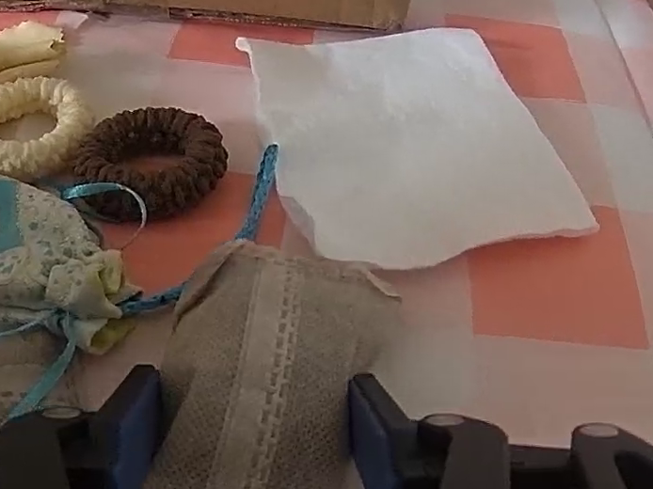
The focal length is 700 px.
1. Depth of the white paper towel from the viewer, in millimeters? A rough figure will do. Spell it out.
two hundred twenty-nine millimetres
